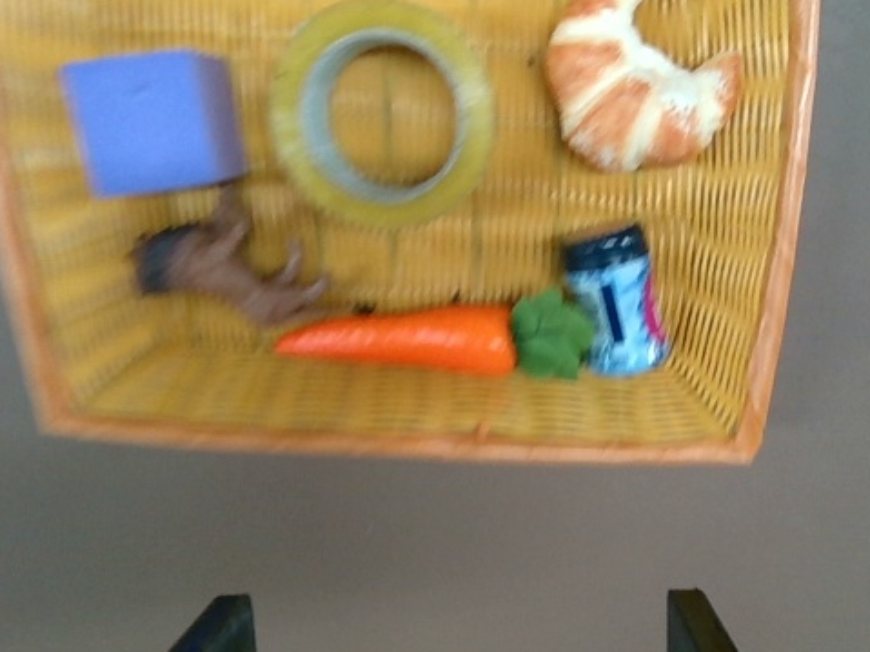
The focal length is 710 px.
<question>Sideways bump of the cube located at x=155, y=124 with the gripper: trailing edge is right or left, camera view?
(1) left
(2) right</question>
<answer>2</answer>
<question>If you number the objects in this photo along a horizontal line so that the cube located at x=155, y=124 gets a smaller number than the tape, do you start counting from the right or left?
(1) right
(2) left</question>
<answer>2</answer>
